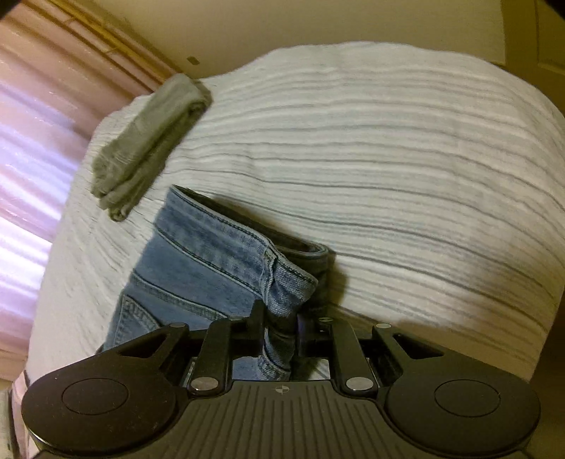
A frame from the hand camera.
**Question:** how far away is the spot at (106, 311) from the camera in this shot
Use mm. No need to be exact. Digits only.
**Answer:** 386

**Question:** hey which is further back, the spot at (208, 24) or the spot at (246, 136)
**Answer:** spot at (208, 24)

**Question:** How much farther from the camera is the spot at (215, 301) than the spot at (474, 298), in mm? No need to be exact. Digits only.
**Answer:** 53

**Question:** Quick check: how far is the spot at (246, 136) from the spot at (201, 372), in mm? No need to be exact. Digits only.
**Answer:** 270

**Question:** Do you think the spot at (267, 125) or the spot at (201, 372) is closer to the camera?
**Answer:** spot at (201, 372)

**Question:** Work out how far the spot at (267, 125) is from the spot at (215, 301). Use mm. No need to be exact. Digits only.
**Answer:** 194

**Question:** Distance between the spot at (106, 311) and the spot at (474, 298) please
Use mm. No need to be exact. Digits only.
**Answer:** 492

